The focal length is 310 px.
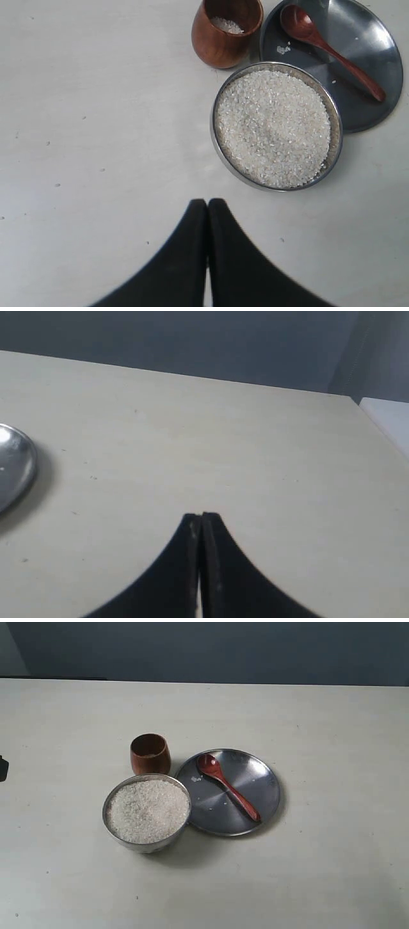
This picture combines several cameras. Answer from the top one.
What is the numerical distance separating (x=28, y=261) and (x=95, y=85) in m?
0.191

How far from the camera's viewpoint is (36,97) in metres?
0.345

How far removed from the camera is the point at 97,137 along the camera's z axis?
34.4cm

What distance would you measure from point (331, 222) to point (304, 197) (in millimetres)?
41

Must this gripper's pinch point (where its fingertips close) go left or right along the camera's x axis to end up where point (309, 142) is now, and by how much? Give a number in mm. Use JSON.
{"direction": "right", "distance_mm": 108}

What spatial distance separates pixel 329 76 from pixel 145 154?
0.264m

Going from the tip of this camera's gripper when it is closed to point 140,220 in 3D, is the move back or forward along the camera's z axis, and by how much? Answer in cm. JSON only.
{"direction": "forward", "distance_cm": 20.8}

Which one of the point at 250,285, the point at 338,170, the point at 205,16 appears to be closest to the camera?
the point at 250,285

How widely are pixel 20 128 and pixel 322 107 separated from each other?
32.1 centimetres

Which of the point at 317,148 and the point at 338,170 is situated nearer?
the point at 317,148

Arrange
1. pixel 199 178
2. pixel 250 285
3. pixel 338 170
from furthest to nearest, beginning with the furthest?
1. pixel 338 170
2. pixel 199 178
3. pixel 250 285

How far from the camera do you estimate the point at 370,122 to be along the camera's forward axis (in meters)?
0.406

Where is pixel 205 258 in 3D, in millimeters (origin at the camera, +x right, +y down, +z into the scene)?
(0, 34, 90)

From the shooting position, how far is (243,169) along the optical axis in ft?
0.991

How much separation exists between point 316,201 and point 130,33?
301 millimetres

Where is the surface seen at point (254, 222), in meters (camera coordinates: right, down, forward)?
(0.056, 0.092, 0.349)

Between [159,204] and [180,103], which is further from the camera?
[180,103]

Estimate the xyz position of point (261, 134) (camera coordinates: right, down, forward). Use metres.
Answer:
(0.059, -0.006, 0.321)

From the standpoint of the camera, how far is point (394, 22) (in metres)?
0.472

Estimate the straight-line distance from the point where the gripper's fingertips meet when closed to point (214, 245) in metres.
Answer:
0.035

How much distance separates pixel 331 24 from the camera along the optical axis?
1.442 feet

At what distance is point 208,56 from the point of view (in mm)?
361

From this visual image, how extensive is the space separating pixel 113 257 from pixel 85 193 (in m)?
0.070

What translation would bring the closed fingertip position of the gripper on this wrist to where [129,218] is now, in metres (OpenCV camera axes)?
(-0.079, 0.050, 0.207)

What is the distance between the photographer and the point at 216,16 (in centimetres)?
37.7

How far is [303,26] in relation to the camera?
419 mm
